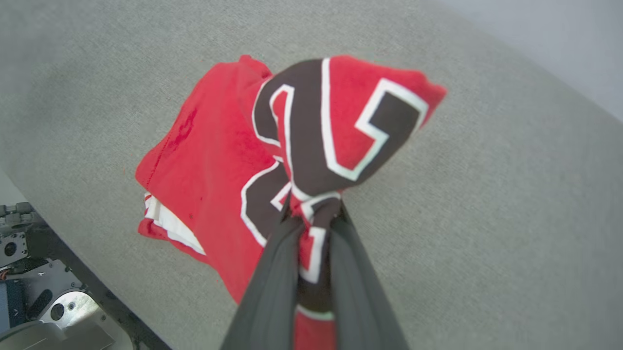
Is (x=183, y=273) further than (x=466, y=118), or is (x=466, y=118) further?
(x=466, y=118)

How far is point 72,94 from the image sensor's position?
249 millimetres

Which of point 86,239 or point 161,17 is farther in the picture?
point 161,17

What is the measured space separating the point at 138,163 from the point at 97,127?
65 mm

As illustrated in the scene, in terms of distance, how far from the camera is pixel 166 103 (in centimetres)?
24.1

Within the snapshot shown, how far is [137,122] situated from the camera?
9.41 inches

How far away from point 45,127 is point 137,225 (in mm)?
160

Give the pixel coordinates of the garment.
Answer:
(210,165)

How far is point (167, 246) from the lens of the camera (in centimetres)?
21.7

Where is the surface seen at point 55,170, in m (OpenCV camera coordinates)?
(-0.265, -0.001, 0.237)

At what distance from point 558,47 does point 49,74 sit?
2.447 ft

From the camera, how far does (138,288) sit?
21.8 cm

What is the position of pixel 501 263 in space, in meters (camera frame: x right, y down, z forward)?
(0.179, 0.086, 0.214)

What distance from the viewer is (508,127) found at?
25.2 cm

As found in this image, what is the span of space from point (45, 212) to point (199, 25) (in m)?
0.257

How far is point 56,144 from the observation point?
0.792 feet

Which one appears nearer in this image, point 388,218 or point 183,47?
point 388,218

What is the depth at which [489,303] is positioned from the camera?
20.6cm
